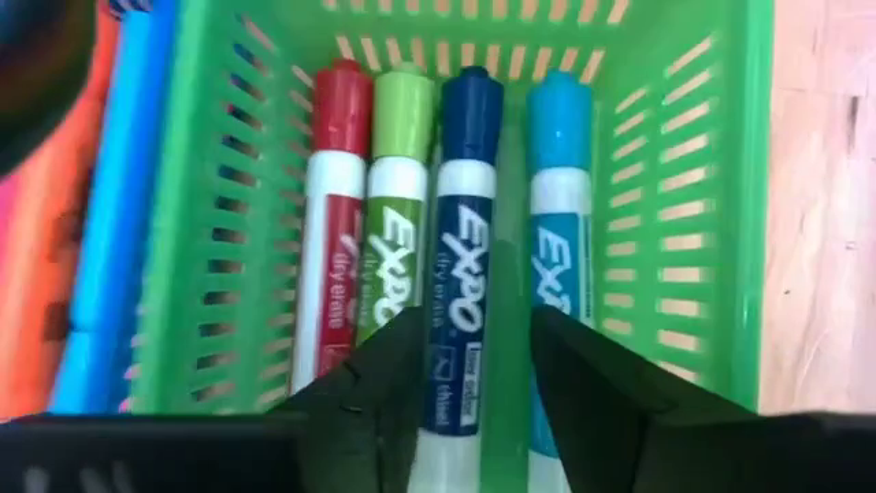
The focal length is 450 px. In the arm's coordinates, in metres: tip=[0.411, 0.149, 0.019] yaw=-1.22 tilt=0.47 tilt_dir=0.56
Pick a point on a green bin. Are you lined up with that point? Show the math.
Green bin: at (686, 206)
Going straight down, the gripper lands at: (482, 326)
Gap right in the picture ≈ 0.044 m
Gap up in the picture ≈ 0.027 m
Picture right, in the arm's axes = (cos(yaw), sin(yaw)) = (cos(-1.22), sin(-1.22)) = (0.344, -0.939)
Picture up, in the arm's axes = (-sin(yaw), cos(yaw)) = (0.939, 0.344)
Move = gap right × picture right + gap up × picture up = 0.044 × (0.344, -0.939) + 0.027 × (0.939, 0.344) = (0.040, -0.032) m
Target = tip + move = (0.411, 0.149) + (0.040, -0.032) = (0.451, 0.117) m
Length of the move = √(0.040² + (-0.032)²) = 0.051 m
Lined up (within 0.02 m)? 0.051 ≥ 0.02, so no
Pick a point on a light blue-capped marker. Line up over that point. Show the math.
Light blue-capped marker: at (557, 192)
Going straight down, the gripper lands at: (482, 326)
Gap right in the picture ≈ 0.020 m
Gap up in the picture ≈ 0.035 m
Picture right, in the arm's axes = (cos(yaw), sin(yaw)) = (cos(-1.22), sin(-1.22)) = (0.344, -0.939)
Picture up, in the arm's axes = (-sin(yaw), cos(yaw)) = (0.939, 0.344)
Move = gap right × picture right + gap up × picture up = 0.020 × (0.344, -0.939) + 0.035 × (0.939, 0.344) = (0.040, -0.007) m
Target = tip + move = (0.411, 0.149) + (0.040, -0.007) = (0.451, 0.142) m
Length of the move = √(0.040² + (-0.007)²) = 0.041 m
Lined up before the move (within 0.02 m)? 0.041 ≥ 0.02, so no
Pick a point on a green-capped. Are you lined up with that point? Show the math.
Green-capped: at (398, 192)
Going straight down, the gripper lands at: (482, 326)
Gap right in the picture ≈ -0.022 m
Gap up in the picture ≈ 0.036 m
Picture right, in the arm's axes = (cos(yaw), sin(yaw)) = (cos(-1.22), sin(-1.22)) = (0.344, -0.939)
Picture up, in the arm's axes = (-sin(yaw), cos(yaw)) = (0.939, 0.344)
Move = gap right × picture right + gap up × picture up = -0.022 × (0.344, -0.939) + 0.036 × (0.939, 0.344) = (0.026, 0.033) m
Target = tip + move = (0.411, 0.149) + (0.026, 0.033) = (0.437, 0.182) m
Length of the move = √(0.026² + 0.033²) = 0.042 m
Lined up (within 0.02 m)? 0.042 ≥ 0.02, so no
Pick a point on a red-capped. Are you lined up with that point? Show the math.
Red-capped: at (336, 218)
Going straight down, the gripper lands at: (482, 326)
Gap right in the picture ≈ -0.038 m
Gap up in the picture ≈ 0.029 m
Picture right, in the arm's axes = (cos(yaw), sin(yaw)) = (cos(-1.22), sin(-1.22)) = (0.344, -0.939)
Picture up, in the arm's axes = (-sin(yaw), cos(yaw)) = (0.939, 0.344)
Move = gap right × picture right + gap up × picture up = -0.038 × (0.344, -0.939) + 0.029 × (0.939, 0.344) = (0.014, 0.046) m
Target = tip + move = (0.411, 0.149) + (0.014, 0.046) = (0.425, 0.195) m
Length of the move = √(0.014² + 0.046²) = 0.048 m
Lined up (within 0.02 m)? 0.048 ≥ 0.02, so no
